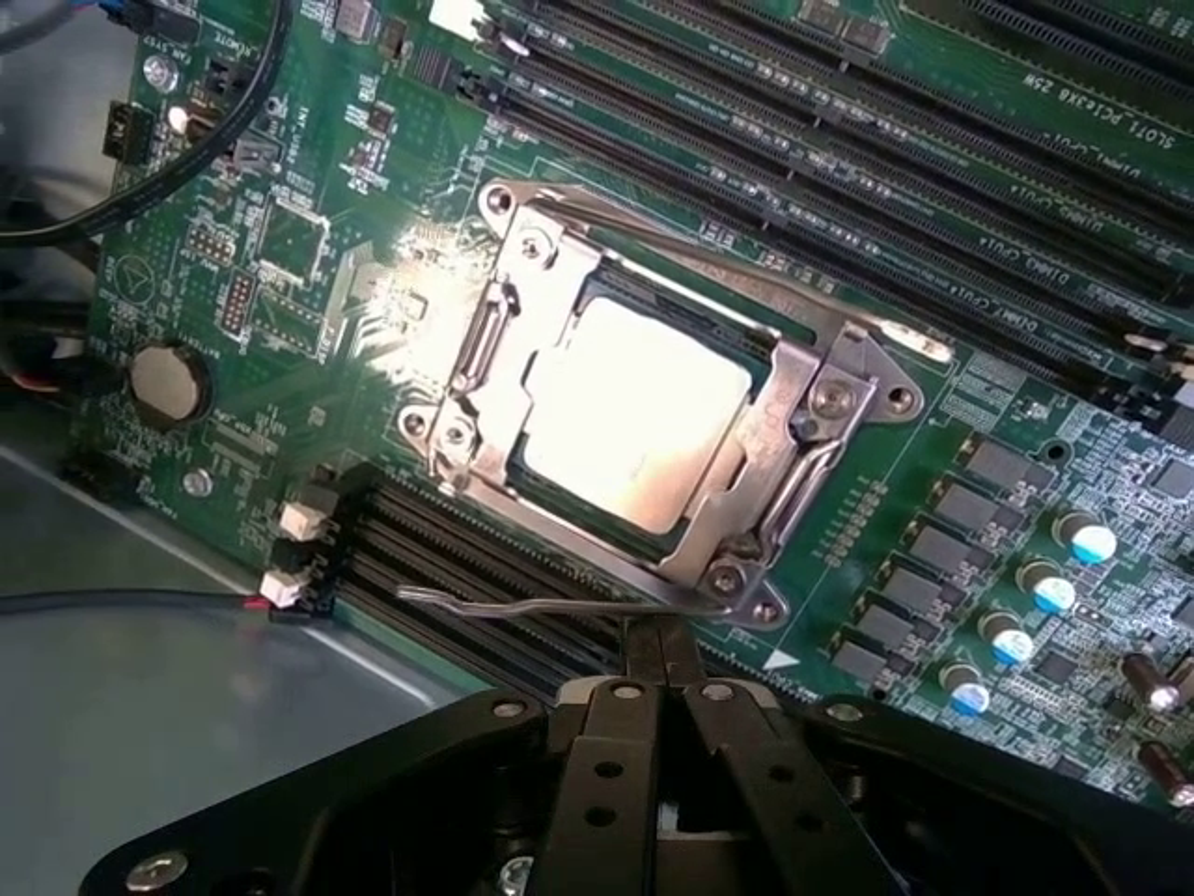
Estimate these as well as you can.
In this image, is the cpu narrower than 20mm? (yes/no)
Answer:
No.
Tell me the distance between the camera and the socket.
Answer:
About 150mm.
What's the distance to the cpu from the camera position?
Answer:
About 159mm.
